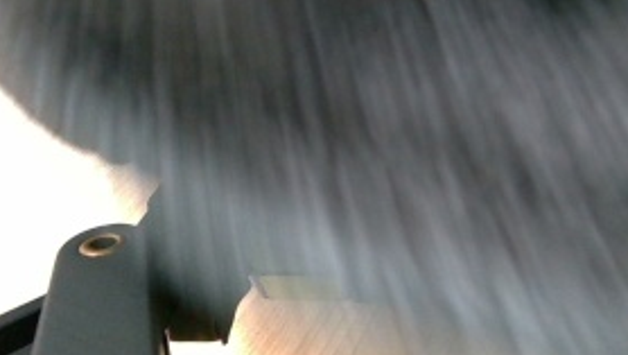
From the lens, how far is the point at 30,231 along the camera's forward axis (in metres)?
0.22

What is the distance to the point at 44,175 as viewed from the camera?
24.3 cm

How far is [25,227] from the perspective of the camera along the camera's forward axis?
22.6 cm

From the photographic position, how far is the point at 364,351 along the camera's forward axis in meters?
0.17

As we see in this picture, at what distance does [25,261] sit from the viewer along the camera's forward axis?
21.4 centimetres

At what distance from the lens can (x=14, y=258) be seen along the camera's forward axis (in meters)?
0.22

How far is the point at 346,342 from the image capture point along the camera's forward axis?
169 mm

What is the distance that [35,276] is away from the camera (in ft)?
0.69
